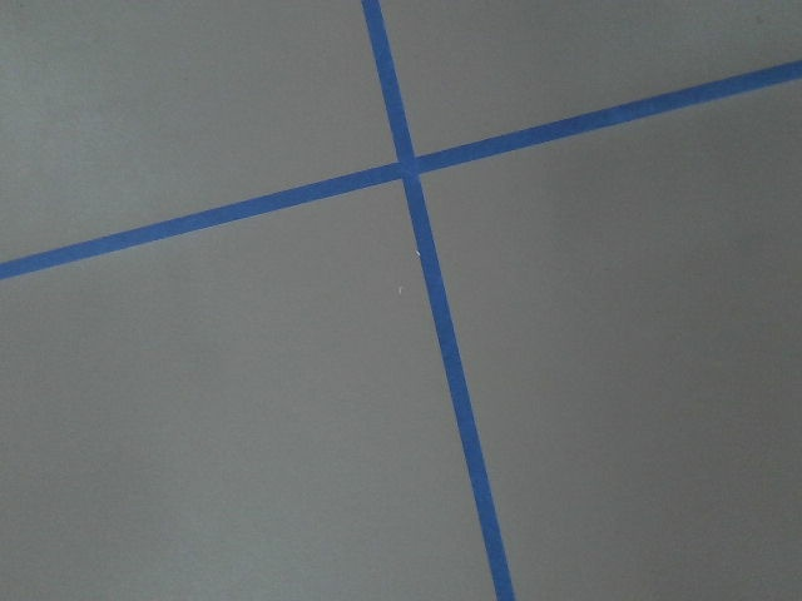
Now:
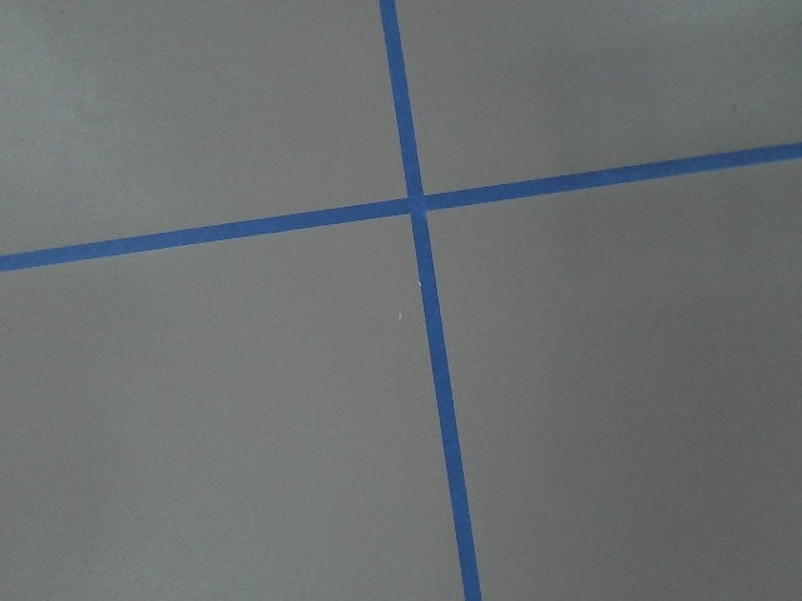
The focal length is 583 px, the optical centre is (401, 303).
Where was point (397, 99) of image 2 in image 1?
[377, 55]
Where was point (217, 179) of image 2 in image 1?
[196, 164]
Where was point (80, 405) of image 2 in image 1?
[84, 411]
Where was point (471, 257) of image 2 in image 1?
[472, 219]
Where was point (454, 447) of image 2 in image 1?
[470, 425]
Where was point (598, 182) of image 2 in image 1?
[606, 122]
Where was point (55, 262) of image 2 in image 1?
[43, 267]
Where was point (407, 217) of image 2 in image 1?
[400, 182]
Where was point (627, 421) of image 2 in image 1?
[658, 383]
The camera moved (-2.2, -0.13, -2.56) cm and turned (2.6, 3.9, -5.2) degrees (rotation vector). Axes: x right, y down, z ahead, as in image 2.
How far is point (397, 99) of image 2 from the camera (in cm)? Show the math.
Same point in image 1: (377, 55)
Lens distortion: small
Without the rotation = (377, 55) rotated by (-2.6, -3.9, 5.2) degrees = (359, 82)
Disparity in x = 359 - 397 = -38 px
Pixels from centre = 359 - 401 = -42 px
Depth = (focal length * move right - pixels from centre * move ahead) / disparity = (583 * (-2.2) - (-42) * (-2.56)) / (-38) = (-1282.6 - 107.52) / (-38) = -1390.12 / (-38) = 36.6 cm
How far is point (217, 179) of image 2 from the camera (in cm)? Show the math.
Same point in image 1: (196, 164)
Lens distortion: small
Without the rotation = (196, 164) rotated by (-2.6, -3.9, 5.2) degrees = (165, 168)
Disparity in x = 165 - 217 = -52 px
Pixels from centre = 165 - 401 = -236 px
Depth = (focal length * move right - pixels from centre * move ahead) / disparity = (583 * (-2.2) - (-236) * (-2.56)) / (-52) = (-1282.6 - 604.16) / (-52) = -1886.76 / (-52) = 36.3 cm
